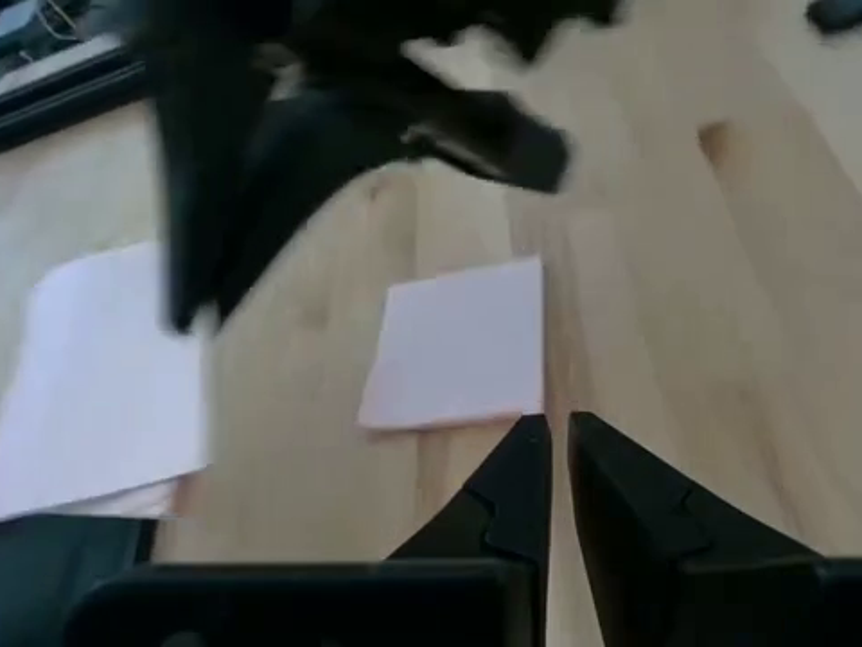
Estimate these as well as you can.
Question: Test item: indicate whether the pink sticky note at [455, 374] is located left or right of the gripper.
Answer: left

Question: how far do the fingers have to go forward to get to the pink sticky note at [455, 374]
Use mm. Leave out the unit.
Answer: 118

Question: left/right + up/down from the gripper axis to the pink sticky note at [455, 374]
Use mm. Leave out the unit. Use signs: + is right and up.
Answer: [-28, -42]

